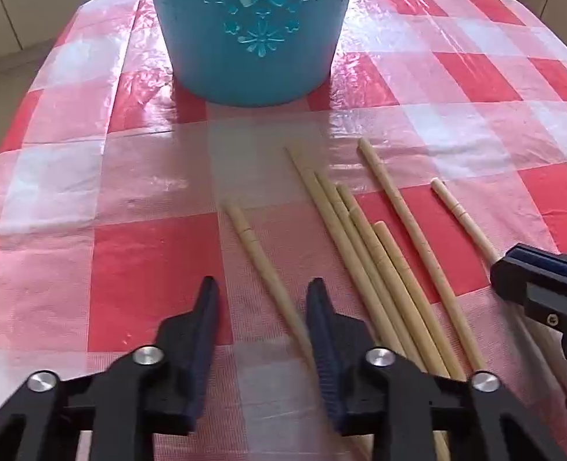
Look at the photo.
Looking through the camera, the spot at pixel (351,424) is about 7 cm away.
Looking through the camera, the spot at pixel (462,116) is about 19 cm away.
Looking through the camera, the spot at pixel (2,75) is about 85 cm away.
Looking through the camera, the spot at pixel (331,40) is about 17 cm away.
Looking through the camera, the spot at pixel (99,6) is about 24 cm away.
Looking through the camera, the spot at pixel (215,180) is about 16 cm away.
